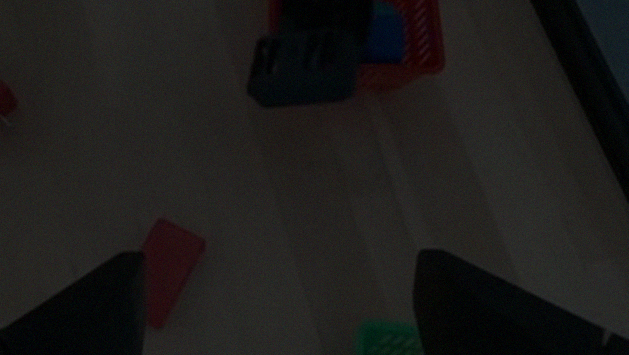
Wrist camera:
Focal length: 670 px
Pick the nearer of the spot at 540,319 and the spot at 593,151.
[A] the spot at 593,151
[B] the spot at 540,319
[B] the spot at 540,319
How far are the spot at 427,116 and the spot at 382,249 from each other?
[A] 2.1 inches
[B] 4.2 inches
[B] 4.2 inches
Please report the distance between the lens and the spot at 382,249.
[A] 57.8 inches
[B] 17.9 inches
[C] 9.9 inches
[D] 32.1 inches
[B] 17.9 inches
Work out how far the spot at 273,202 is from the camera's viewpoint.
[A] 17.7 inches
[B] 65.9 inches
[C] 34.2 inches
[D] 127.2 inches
[A] 17.7 inches
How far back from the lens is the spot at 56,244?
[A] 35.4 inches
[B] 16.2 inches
[B] 16.2 inches
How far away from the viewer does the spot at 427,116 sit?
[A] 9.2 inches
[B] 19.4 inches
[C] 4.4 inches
[B] 19.4 inches
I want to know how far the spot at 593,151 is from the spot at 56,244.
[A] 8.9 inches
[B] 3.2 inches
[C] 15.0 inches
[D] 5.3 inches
[C] 15.0 inches
